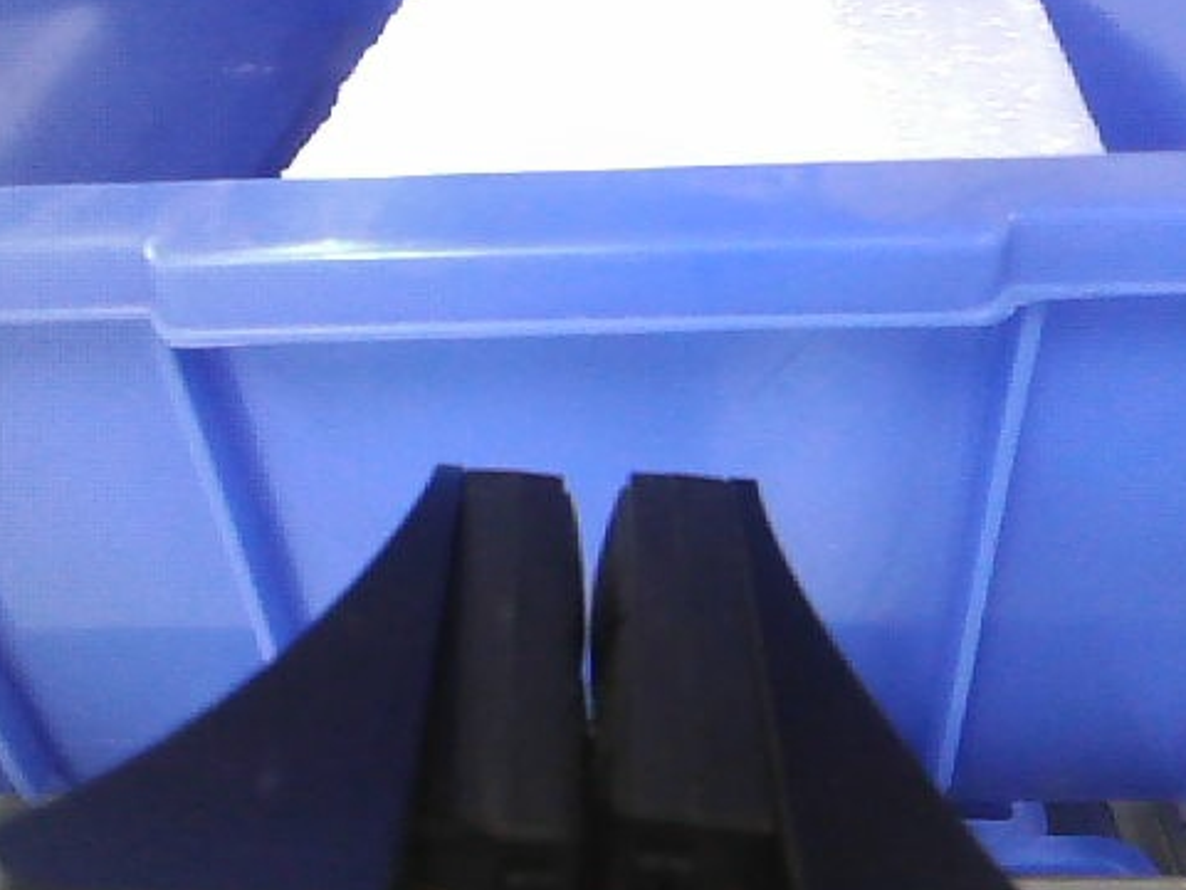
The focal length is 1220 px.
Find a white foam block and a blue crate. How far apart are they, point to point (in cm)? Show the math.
White foam block: pixel (710, 58), depth ≈ 42.9 cm
Blue crate: pixel (586, 270), depth ≈ 15.2 cm
Offset across the image ≈ 9.4 cm
Depth offset = 42.9 - 15.2 = 27.7 cm
Straight-line distance = sqrt(offset across the image^2 + depth offset^2) = sqrt(9.4^2 + 27.7^2) = 29.3 cm
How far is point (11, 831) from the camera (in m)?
0.06
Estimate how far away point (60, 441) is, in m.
0.21
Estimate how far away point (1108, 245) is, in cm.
17.0
